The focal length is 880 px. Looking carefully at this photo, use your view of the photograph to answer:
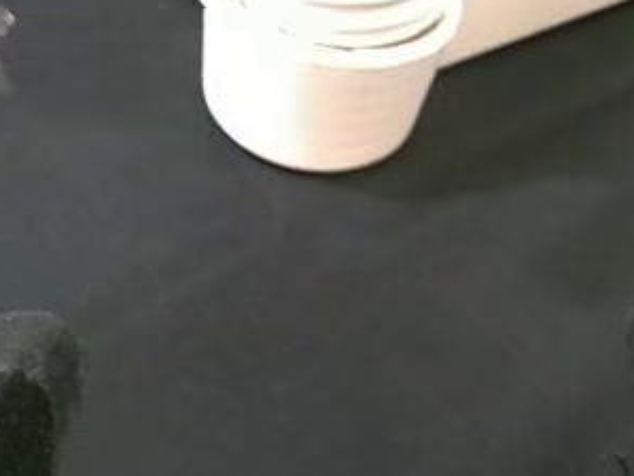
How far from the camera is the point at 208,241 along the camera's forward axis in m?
0.21

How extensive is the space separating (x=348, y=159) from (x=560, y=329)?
69mm

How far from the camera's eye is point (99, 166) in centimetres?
22.0

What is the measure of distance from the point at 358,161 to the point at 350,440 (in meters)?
0.08

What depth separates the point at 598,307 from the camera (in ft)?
0.73

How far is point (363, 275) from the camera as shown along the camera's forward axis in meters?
0.21

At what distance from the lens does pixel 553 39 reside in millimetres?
285

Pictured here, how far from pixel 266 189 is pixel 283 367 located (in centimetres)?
5.1

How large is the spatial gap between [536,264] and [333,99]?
6.9 cm

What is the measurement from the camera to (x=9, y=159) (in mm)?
216

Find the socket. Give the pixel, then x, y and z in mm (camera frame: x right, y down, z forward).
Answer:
(328, 35), at (2, -46, 195)

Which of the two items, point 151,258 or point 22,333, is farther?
point 151,258

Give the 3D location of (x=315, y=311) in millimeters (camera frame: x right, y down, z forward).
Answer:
(-1, 18, 205)

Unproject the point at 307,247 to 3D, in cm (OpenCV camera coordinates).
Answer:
(-0.3, 0.3, 21.5)

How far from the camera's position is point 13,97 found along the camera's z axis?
0.23 m

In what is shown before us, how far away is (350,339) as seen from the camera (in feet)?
0.66

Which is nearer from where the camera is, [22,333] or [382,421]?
[22,333]
